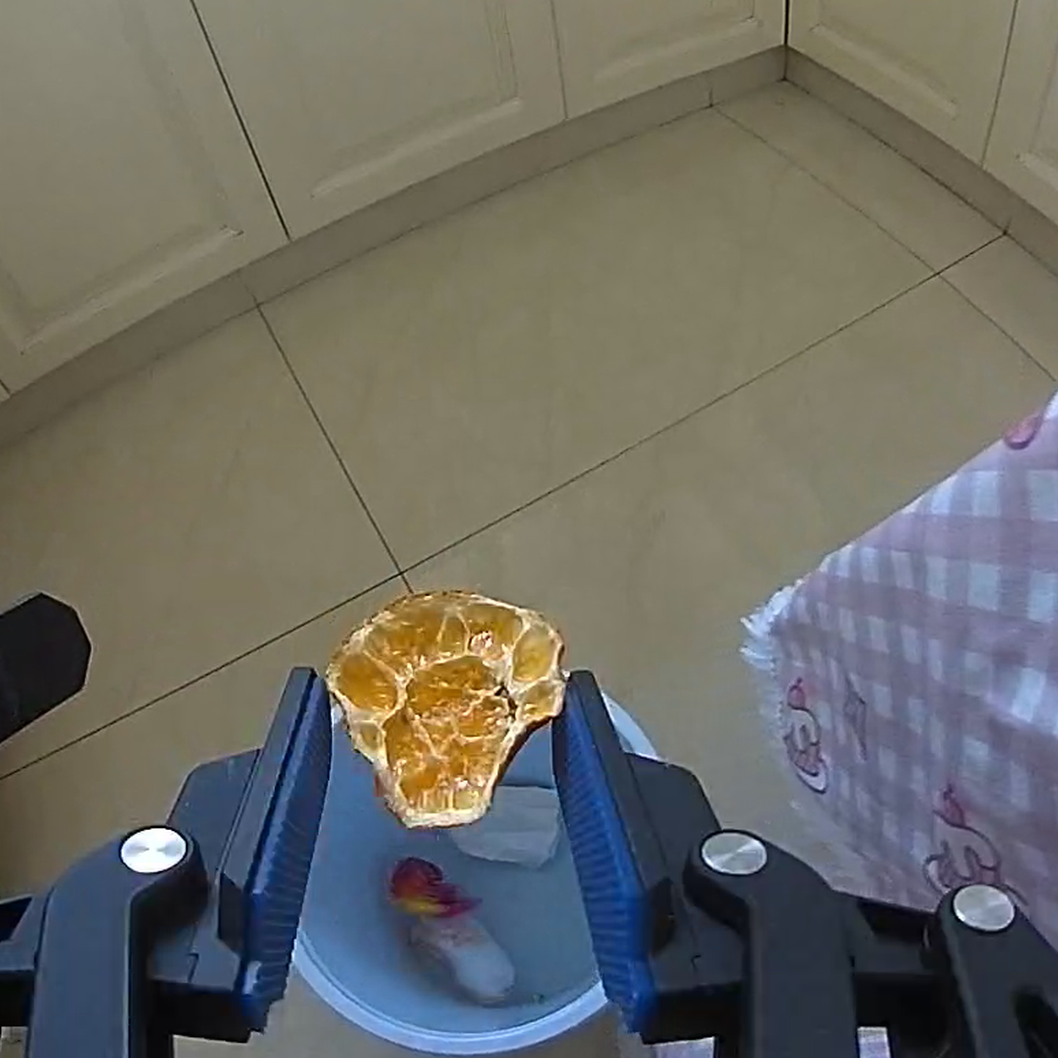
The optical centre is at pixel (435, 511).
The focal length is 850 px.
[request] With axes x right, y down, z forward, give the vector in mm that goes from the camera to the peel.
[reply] [1, 35, 120]
